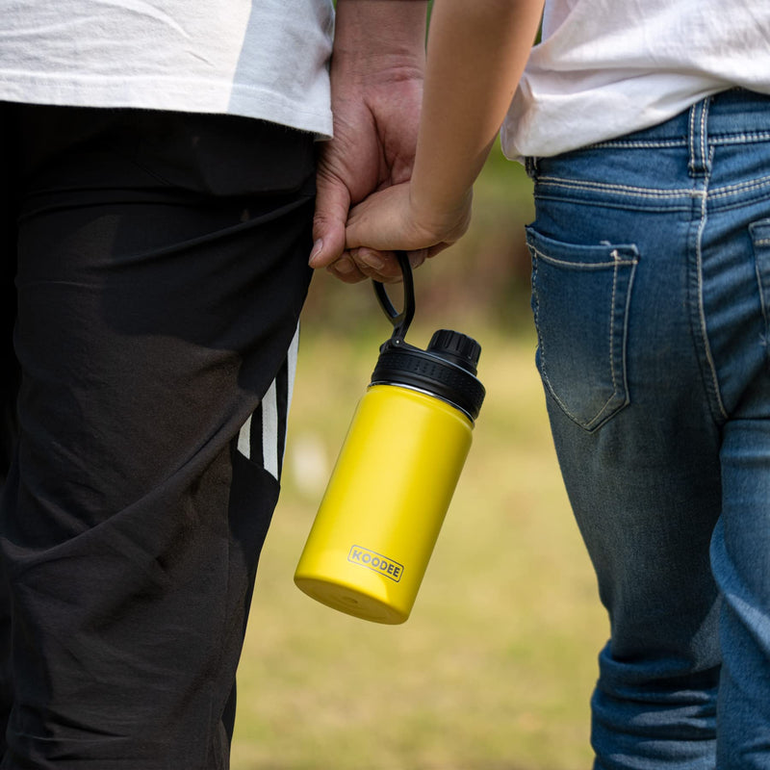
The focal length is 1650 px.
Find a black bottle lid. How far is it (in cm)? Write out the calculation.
Position in the image: (429, 363)
Edge pixels: (373, 282), (477, 415)
Apparent span = sqrt((477 - 373)^2 + (415 - 282)^2) = 169 px
Real span ≈ 11.0 cm
Depth = focal length * real span / apparent span = 1650 * 11.0 / 169 = 107.4 cm
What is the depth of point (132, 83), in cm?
97.0
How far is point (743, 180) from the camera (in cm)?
89.1
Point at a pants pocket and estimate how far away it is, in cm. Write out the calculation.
Position in the image: (582, 324)
Edge pixels: (575, 245), (592, 430)
Apparent span = sqrt((592 - 575)^2 + (430 - 245)^2) = 186 px
Real span ≈ 10.6 cm
Depth = focal length * real span / apparent span = 1650 * 10.6 / 186 = 94.0 cm
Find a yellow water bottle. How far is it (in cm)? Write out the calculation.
Position in the image: (393, 473)
Edge pixels: (349, 614), (404, 256)
Apparent span = sqrt((404 - 349)^2 + (614 - 256)^2) = 362 px
Real span ≈ 23.0 cm
Depth = focal length * real span / apparent span = 1650 * 23.0 / 362 = 104.8 cm
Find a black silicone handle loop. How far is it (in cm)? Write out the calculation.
Position in the image: (408, 299)
Edge pixels: (397, 338), (401, 251)
Apparent span = sqrt((401 - 397)^2 + (338 - 251)^2) = 87 px
Real span ≈ 5.8 cm
Depth = focal length * real span / apparent span = 1650 * 5.8 / 87 = 110.0 cm
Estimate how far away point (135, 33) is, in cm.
97.4
